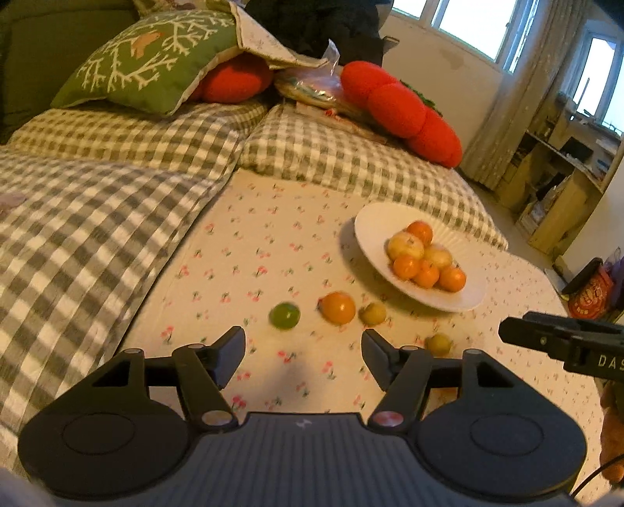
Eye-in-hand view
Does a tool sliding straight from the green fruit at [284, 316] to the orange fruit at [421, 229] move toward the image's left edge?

no

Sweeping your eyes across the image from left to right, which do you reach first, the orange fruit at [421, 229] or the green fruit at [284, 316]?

the green fruit

